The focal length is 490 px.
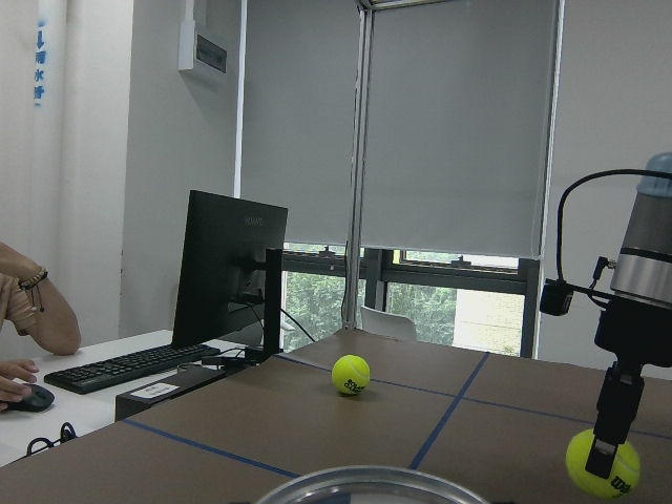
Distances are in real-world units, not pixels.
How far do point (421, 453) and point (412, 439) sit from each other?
0.040m

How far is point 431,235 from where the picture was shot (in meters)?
2.507

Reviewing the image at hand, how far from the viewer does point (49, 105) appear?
6.935 ft

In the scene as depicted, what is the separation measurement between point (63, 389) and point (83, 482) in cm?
62.7

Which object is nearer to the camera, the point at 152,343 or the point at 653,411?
the point at 653,411

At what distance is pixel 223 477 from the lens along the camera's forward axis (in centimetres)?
55.1

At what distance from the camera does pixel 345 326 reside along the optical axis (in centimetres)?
137.3

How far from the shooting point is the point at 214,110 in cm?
261.8

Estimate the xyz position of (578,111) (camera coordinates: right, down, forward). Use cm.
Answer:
(107.5, -63.2, 216.2)

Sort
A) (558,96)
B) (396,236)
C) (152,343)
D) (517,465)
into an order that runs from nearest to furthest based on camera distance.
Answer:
1. (517,465)
2. (152,343)
3. (558,96)
4. (396,236)

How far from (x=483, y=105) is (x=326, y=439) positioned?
2.108 meters

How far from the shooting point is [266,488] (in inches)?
20.93

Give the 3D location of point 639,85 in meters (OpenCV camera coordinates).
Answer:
(1.295, -0.719, 2.068)

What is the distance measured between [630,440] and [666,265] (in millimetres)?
405

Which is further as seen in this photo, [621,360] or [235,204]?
[235,204]

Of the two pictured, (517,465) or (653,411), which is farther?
(653,411)

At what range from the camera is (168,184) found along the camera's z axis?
2.342 m

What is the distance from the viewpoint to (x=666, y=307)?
457mm

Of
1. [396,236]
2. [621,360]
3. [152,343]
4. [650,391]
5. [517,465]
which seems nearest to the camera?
[621,360]

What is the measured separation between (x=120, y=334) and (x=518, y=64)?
7.278 ft

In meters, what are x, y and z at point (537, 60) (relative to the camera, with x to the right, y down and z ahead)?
(0.946, -0.912, 2.291)

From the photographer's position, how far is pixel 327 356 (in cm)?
108.2

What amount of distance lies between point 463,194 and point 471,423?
1.823m
